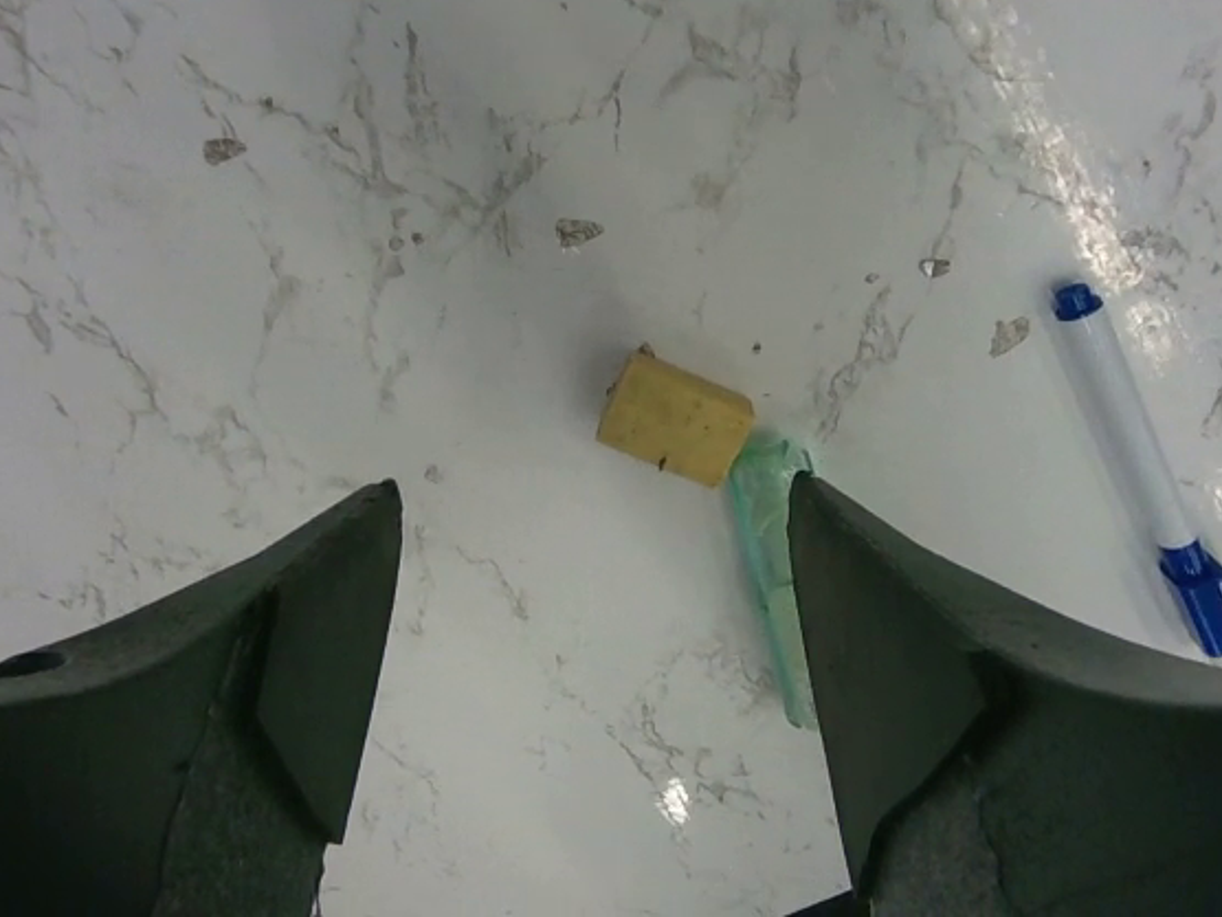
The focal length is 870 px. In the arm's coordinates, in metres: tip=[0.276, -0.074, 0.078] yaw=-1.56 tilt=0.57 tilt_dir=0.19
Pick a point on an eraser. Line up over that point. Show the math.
Eraser: at (675, 418)
Where the gripper would land: (621, 396)
Error right in the picture ≈ 0.013 m
Error up in the picture ≈ -0.006 m
Picture right, in the arm's axes = (cos(yaw), sin(yaw)) = (cos(-1.56), sin(-1.56)) = (0.011, -1.000)
Picture up, in the arm's axes = (-sin(yaw), cos(yaw)) = (1.000, 0.011)
Move = error right · picture right + error up · picture up = 0.013 · (0.011, -1.000) + (-0.006) · (1.000, 0.011) = (-0.006, -0.013) m
Target = tip + move = (0.276, -0.074) + (-0.006, -0.013) = (0.270, -0.087) m
Distance to move = √((-0.006)² + (-0.013)²) = 0.014 m
Already lined up (within 0.02 m)? 0.014 < 0.02, so yes
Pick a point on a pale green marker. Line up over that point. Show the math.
Pale green marker: at (770, 570)
Where the gripper would land: (621, 396)
Error right in the picture ≈ 0.038 m
Error up in the picture ≈ -0.046 m
Picture right, in the arm's axes = (cos(yaw), sin(yaw)) = (cos(-1.56), sin(-1.56)) = (0.011, -1.000)
Picture up, in the arm's axes = (-sin(yaw), cos(yaw)) = (1.000, 0.011)
Move = error right · picture right + error up · picture up = 0.038 · (0.011, -1.000) + (-0.046) · (1.000, 0.011) = (-0.046, -0.039) m
Target = tip + move = (0.276, -0.074) + (-0.046, -0.039) = (0.230, -0.113) m
Distance to move = √((-0.046)² + (-0.039)²) = 0.060 m
Already lined up (within 0.02 m)? 0.060 ≥ 0.02, so no
